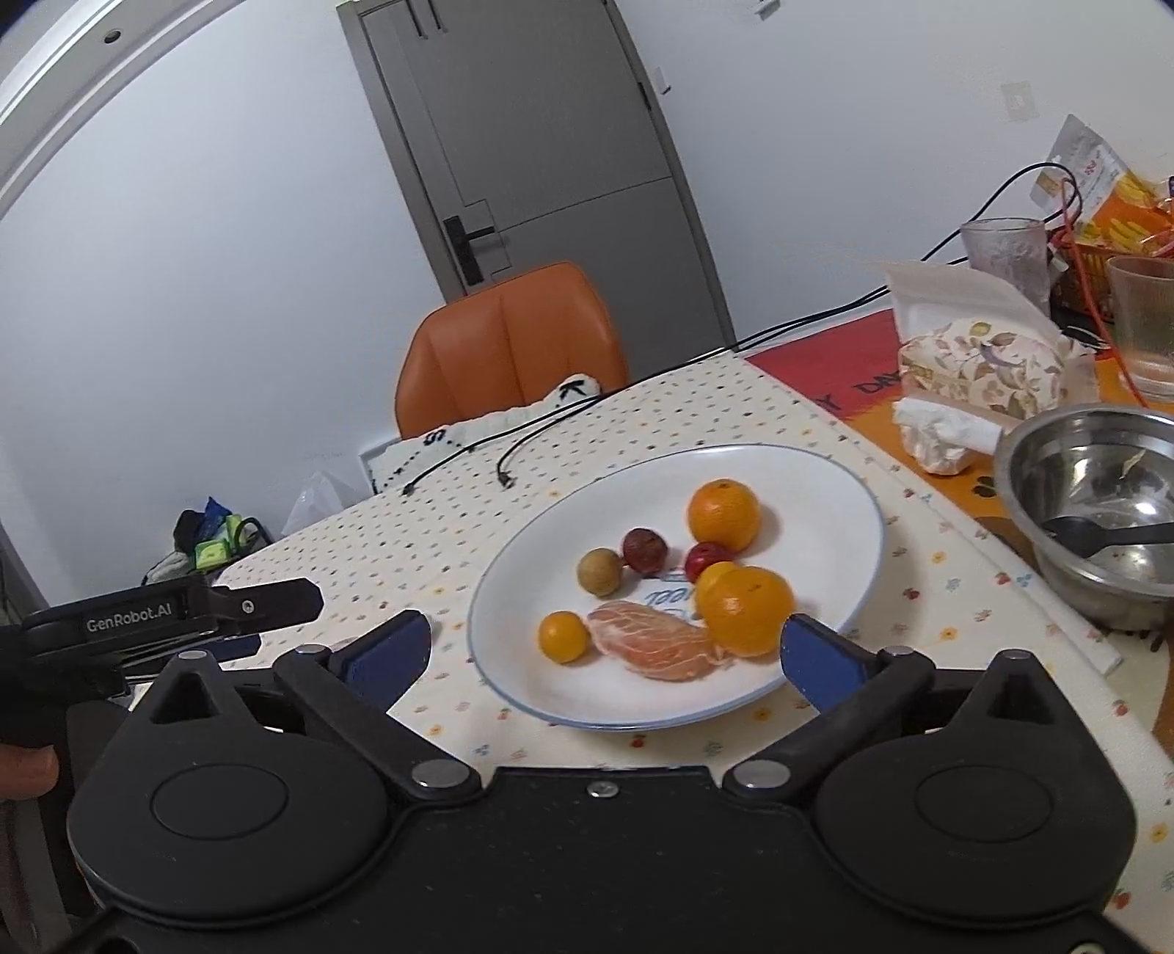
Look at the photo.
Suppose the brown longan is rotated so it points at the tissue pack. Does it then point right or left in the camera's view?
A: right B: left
A: right
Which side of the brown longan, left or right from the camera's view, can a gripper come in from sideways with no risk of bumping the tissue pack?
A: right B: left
B: left
